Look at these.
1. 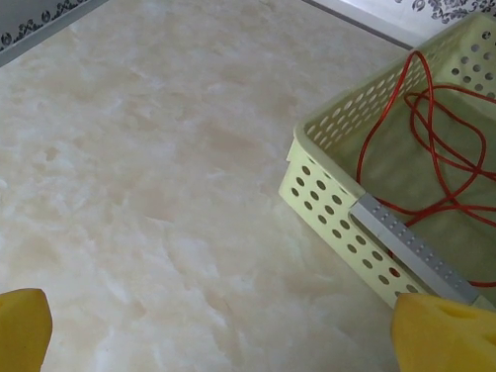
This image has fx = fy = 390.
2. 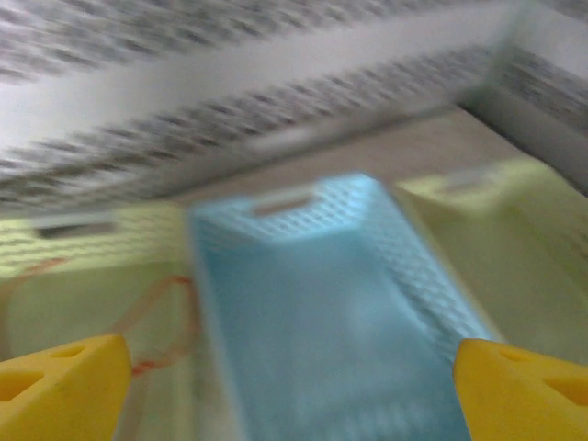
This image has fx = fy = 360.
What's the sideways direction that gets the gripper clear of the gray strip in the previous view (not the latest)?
Left

